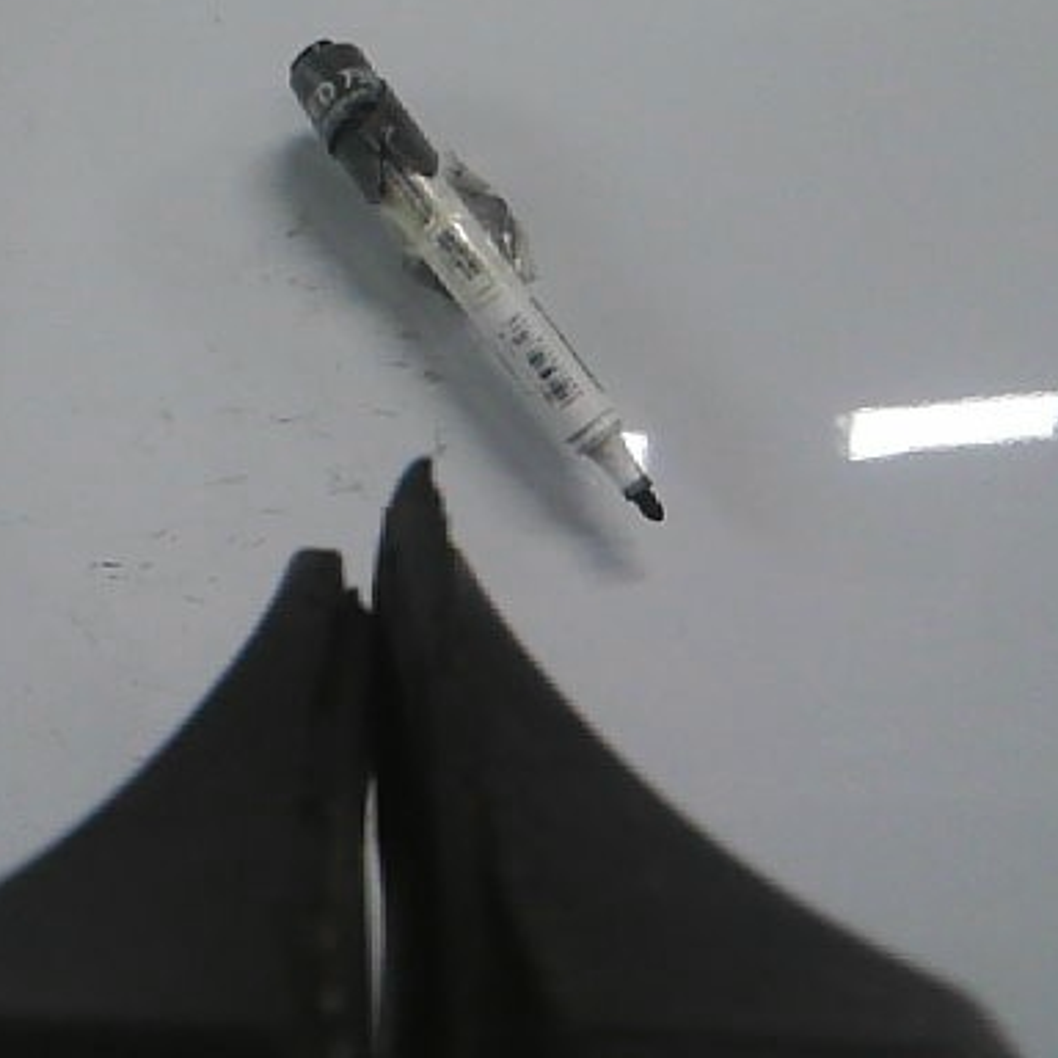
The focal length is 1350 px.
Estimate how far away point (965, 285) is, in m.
0.327
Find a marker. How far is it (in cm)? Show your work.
Location: (469, 276)
Endpoints: (306, 48), (651, 485)
Size in pixels = √((651 − 306)² + (485 − 48)²) = 557 px
Actual size ≈ 13.1 cm
Depth = focal length × actual size ÷ size in pixels = 1350 × 13.1 ÷ 557 = 31.8 cm
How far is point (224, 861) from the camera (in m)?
0.071
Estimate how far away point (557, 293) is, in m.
0.338
